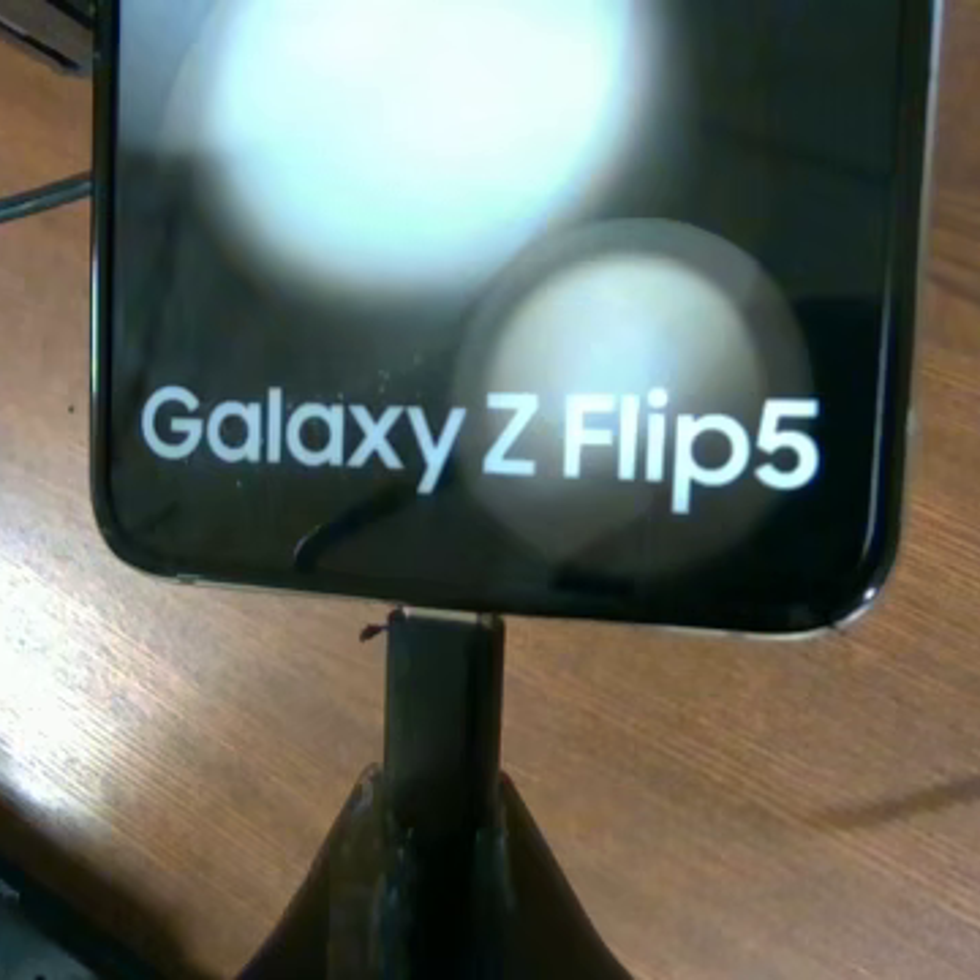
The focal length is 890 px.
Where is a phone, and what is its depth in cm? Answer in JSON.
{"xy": [488, 273], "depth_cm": 7.2}
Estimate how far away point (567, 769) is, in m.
0.294
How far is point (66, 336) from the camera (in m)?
0.373
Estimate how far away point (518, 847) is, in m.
0.072
